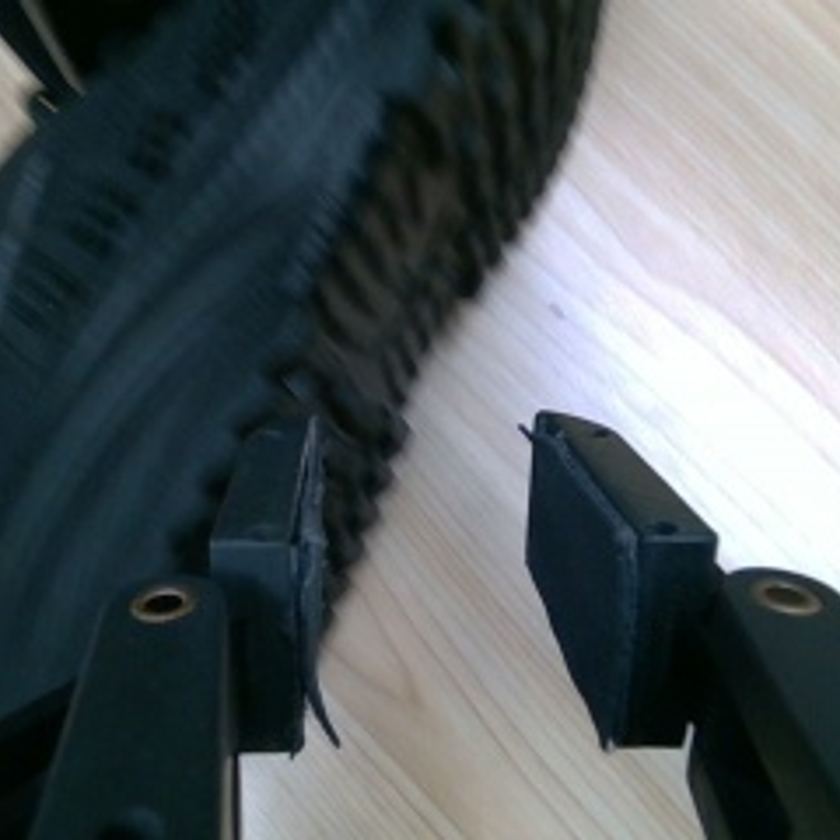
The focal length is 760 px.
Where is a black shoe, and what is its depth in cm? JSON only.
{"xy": [243, 222], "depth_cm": 12.2}
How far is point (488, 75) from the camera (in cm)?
13.3
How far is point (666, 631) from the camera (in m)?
0.07
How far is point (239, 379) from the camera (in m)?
0.11
